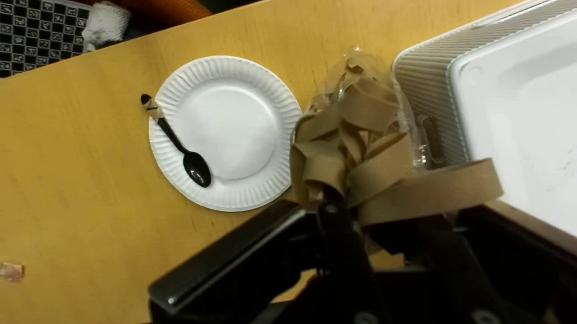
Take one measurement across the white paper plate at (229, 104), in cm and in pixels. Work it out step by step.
True size ≈ 22.1 cm
Edge pixels: (210, 208), (235, 57)
Size in the image = √((235 - 210)² + (208 - 57)²) = 153 px
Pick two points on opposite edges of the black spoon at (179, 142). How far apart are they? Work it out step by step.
True size ≈ 15.3 cm
Edge pixels: (147, 94), (208, 185)
Size in the image = √((208 - 147)² + (185 - 94)²) = 110 px
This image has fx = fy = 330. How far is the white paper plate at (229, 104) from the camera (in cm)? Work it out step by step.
Distance = focal length · true size / size in the image = 330 · 22.1 / 153 = 47.7 cm
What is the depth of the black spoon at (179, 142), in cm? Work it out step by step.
Distance = focal length · true size / size in the image = 330 · 15.3 / 110 = 45.9 cm
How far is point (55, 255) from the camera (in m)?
0.560
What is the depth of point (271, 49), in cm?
43.8
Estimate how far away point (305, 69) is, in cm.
44.1
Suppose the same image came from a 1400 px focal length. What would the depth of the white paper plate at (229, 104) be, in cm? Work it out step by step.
Distance = focal length · true size / size in the image = 1400 · 22.1 / 153 = 202.2 cm
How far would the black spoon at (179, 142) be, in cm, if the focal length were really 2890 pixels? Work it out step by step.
Distance = focal length · true size / size in the image = 2890 · 15.3 / 110 = 402.0 cm
